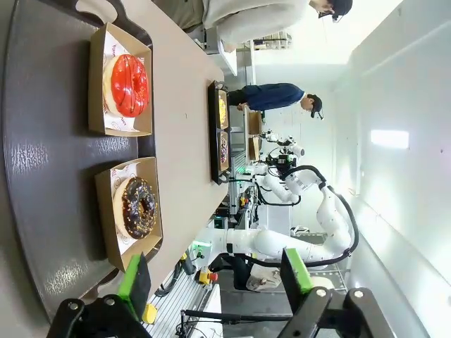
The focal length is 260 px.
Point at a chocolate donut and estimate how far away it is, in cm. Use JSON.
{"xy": [135, 205], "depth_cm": 35.2}
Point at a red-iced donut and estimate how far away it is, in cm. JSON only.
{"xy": [125, 87], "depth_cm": 31.8}
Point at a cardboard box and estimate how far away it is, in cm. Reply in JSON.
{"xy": [137, 48], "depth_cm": 35.6}
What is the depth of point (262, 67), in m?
4.167
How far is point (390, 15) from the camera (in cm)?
203.1
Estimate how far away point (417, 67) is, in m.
1.791
